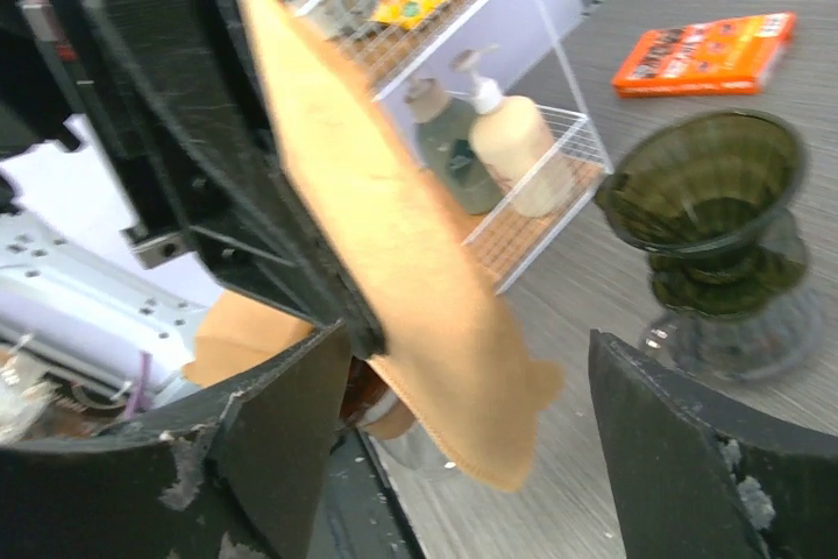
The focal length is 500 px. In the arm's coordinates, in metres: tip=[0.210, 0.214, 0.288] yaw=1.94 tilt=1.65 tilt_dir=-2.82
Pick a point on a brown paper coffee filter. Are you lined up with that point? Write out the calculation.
Brown paper coffee filter: at (456, 367)
Going straight down, the gripper lands at: (478, 352)
Error right in the image ≈ -0.008 m
Error up in the image ≈ -0.002 m
Image right, in the arm's axes = (cos(yaw), sin(yaw)) = (cos(1.94), sin(1.94)) = (-0.361, 0.933)
Image up, in the arm's axes = (-sin(yaw), cos(yaw)) = (-0.933, -0.361)
Move = error right × image right + error up × image up = -0.008 × (-0.361, 0.933) + (-0.002) × (-0.933, -0.361) = (0.005, -0.007) m
Target = tip + move = (0.210, 0.214) + (0.005, -0.007) = (0.215, 0.207) m
Length of the move = √(0.005² + (-0.007)²) = 0.009 m
Lined up (within 0.02 m)? 0.009 < 0.02, so yes
